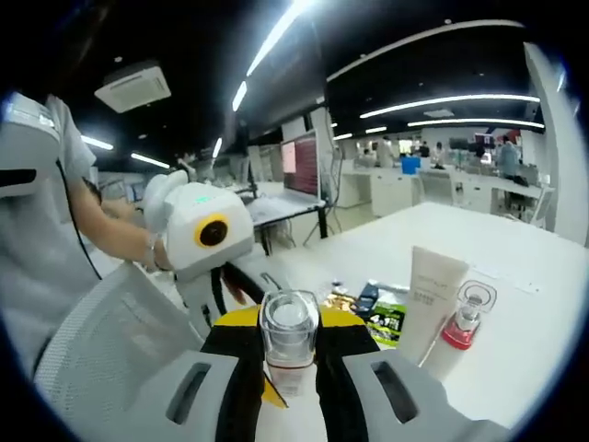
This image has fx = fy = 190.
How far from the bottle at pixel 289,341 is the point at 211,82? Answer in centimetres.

Around 333.6 centimetres.

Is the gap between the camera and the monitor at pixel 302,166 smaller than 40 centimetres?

No.

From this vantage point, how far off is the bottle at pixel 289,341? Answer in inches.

About 3.2 inches.

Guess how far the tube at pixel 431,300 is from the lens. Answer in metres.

Looks like 0.138 metres.

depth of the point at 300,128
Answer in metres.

Somewhere near 4.306 metres.

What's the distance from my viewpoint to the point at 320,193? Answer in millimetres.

The point at 320,193 sits about 637 millimetres away.

